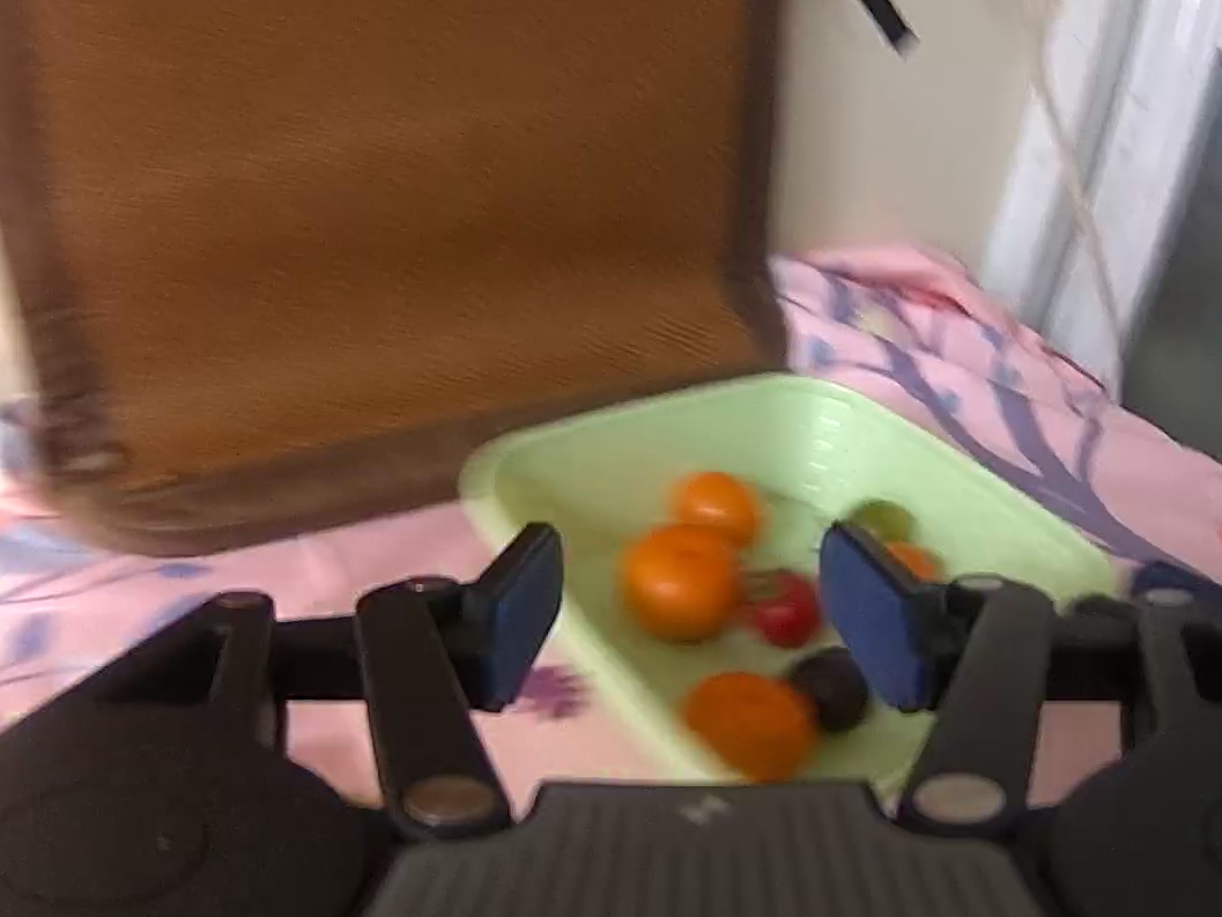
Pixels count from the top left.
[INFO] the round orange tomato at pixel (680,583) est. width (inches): 1.6
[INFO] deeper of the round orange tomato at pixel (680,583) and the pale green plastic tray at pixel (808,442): pale green plastic tray
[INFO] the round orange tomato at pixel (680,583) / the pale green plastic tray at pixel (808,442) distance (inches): 4.3
